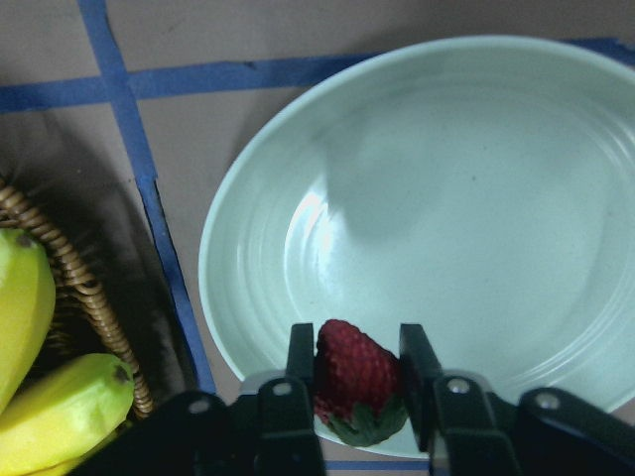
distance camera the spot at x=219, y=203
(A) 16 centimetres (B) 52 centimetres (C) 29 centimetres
(A) 16 centimetres
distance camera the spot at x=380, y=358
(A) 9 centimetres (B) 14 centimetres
(B) 14 centimetres
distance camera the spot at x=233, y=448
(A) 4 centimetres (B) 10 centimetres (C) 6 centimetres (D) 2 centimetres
(B) 10 centimetres
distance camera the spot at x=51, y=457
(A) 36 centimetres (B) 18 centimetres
(B) 18 centimetres
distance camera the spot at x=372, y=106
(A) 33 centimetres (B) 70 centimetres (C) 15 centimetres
(C) 15 centimetres
